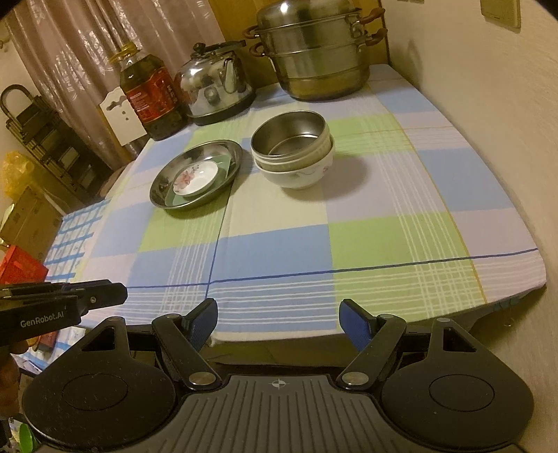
- camera-to-spot at column 125, row 278 distance: 414 millimetres
- real distance the spot at column 328, row 171 to the spot at column 357, row 118: 191 millimetres
- camera depth of the spot at column 357, row 118: 500 millimetres
- the spot at column 468, row 135 camera range: 369 millimetres
- viewer distance to the spot at column 328, row 171: 419 millimetres
- far object the spot at column 178, row 337 vs the spot at column 107, row 424: The spot at column 178, row 337
- spatial distance the spot at column 468, row 135 to the spot at column 125, row 278: 695 millimetres
